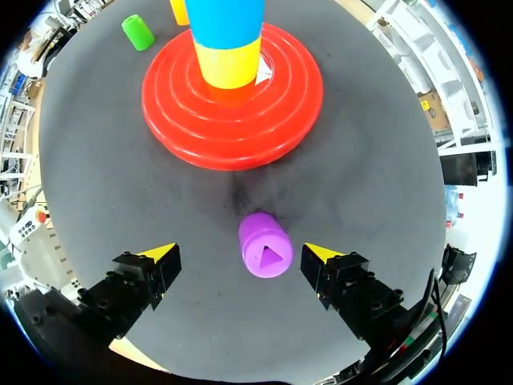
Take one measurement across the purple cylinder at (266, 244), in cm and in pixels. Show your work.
Physical size ~ 2.7 cm
Edges: (241, 250), (289, 239)
Size in the image = sqrt((289 - 241)**2 + (250 - 239)**2) = 49 px
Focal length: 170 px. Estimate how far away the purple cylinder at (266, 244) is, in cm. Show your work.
Distance = focal length * physical size / size in the image = 170 * 2.7 / 49 = 9.4 cm
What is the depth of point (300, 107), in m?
0.118
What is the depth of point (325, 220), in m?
0.141
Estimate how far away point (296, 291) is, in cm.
14.1
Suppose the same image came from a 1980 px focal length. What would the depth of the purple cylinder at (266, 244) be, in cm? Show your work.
Distance = focal length * physical size / size in the image = 1980 * 2.7 / 49 = 109.1 cm
